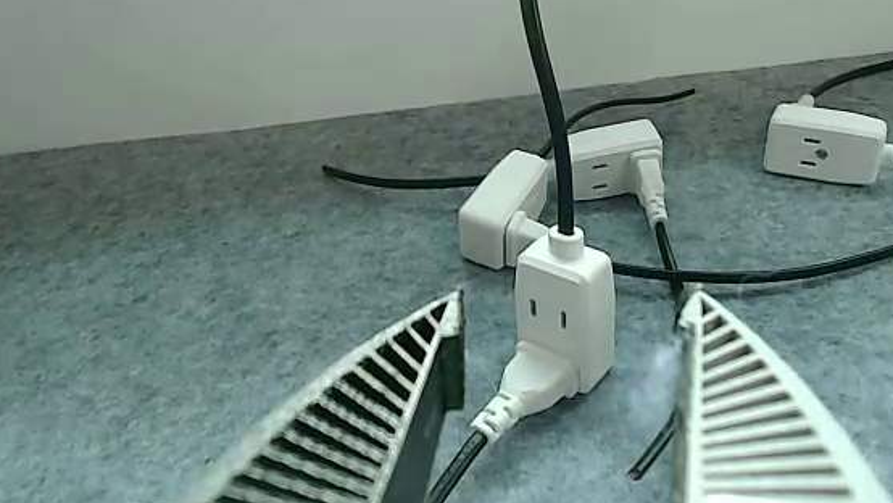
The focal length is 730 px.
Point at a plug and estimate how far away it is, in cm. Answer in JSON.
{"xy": [814, 142], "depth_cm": 33.7}
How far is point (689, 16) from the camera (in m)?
0.441
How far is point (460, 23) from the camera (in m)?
0.431
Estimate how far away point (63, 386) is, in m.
0.268
